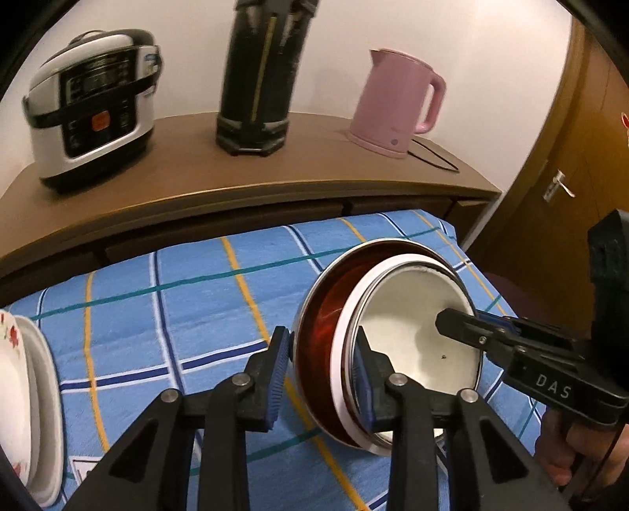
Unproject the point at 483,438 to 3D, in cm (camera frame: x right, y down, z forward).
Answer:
(5.3, 5.4, 4.9)

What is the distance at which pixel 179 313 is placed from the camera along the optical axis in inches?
6.89

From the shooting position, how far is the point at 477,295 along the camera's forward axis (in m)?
0.29

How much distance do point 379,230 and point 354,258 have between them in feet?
0.69

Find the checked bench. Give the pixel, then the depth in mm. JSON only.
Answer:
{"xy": [197, 307], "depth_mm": 183}

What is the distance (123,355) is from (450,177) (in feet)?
2.18

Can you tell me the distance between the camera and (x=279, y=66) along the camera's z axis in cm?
21.8

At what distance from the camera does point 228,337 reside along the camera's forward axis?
17.5 cm

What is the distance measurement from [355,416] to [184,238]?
0.804 ft

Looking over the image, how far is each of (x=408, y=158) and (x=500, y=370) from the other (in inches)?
18.20

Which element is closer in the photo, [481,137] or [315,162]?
[315,162]

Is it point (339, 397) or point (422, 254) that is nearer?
point (339, 397)

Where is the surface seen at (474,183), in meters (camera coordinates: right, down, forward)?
(0.448, -0.248, 0.549)

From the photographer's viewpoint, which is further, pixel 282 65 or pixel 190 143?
pixel 190 143

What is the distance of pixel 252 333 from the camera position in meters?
0.18

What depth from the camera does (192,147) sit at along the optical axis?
292mm

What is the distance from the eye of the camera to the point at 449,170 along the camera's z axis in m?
0.54

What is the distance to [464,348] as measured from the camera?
0.14 meters

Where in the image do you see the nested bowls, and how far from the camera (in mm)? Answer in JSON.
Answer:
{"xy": [393, 346], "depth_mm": 153}
